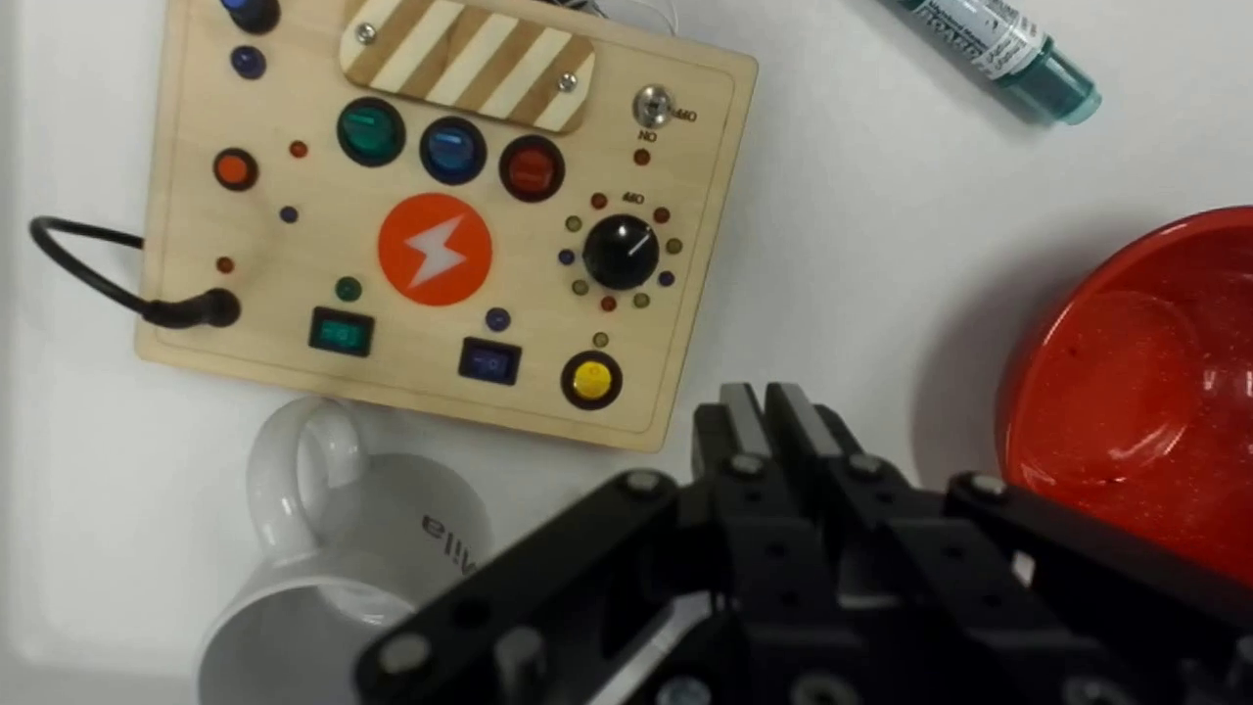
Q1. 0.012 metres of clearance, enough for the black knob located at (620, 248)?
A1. No

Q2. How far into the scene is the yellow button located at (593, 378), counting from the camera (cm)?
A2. It's about 26.5 centimetres away.

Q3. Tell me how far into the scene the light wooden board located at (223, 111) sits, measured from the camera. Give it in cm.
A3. I'd say 24.0 centimetres.

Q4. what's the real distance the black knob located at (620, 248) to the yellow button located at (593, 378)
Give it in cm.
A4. Around 5.0 centimetres, point to point.

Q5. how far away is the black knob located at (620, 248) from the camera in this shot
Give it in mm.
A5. Estimated at 246 millimetres.

